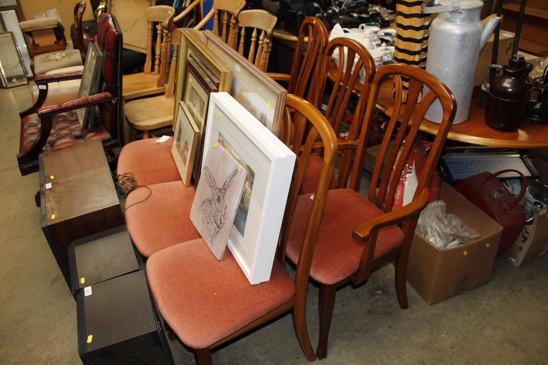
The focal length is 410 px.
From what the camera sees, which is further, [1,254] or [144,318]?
[1,254]

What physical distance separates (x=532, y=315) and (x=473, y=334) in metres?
0.30

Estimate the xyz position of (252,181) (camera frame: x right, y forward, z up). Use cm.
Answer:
(-6, 121, 0)

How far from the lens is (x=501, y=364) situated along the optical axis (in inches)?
61.9

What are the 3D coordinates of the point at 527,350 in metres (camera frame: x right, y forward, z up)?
(1.00, 1.62, -0.66)

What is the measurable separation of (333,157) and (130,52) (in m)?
3.04

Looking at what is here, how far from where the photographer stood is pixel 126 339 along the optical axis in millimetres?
1272

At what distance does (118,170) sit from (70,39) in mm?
3852

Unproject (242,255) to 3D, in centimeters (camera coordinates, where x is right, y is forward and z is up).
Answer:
(-10, 132, -23)

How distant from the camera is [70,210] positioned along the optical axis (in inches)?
67.3

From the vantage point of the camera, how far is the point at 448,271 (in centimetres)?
171

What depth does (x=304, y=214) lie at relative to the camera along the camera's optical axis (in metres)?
1.60

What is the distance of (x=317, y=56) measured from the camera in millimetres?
2504

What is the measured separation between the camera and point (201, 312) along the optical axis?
47.8 inches

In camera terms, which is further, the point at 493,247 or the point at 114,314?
the point at 493,247

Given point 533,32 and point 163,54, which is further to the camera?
point 533,32

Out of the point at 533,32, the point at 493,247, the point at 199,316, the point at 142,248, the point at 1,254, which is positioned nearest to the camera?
the point at 199,316

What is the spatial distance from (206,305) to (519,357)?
4.10 ft

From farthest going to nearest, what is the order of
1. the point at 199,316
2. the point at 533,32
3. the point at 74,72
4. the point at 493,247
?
1. the point at 533,32
2. the point at 74,72
3. the point at 493,247
4. the point at 199,316

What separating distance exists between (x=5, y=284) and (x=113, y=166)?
938 mm

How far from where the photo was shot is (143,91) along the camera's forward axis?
2.77m

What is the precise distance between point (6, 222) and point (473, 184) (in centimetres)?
254

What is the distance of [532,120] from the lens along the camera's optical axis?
1.66 m
